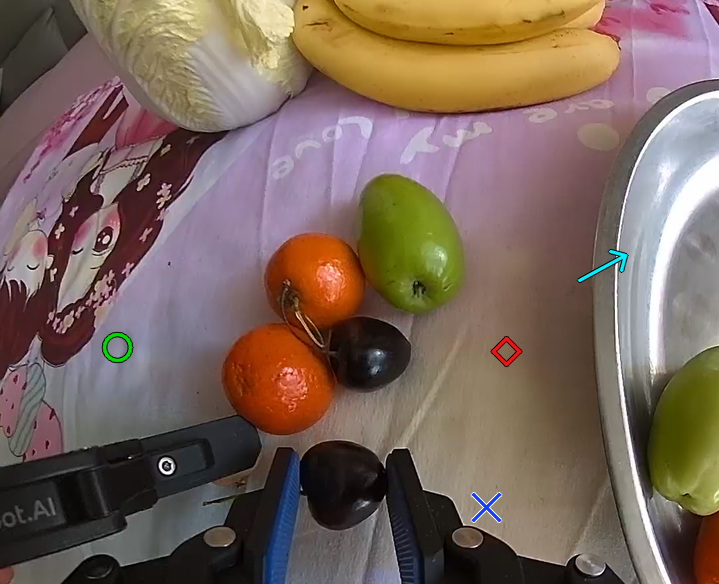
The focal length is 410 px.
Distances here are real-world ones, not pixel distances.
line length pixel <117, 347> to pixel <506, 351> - 20.2 centimetres
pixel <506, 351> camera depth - 13.3 centimetres
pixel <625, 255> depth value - 10.5 centimetres
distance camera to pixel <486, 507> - 11.3 centimetres
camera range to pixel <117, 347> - 20.4 centimetres
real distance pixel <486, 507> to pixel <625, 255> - 9.0 centimetres
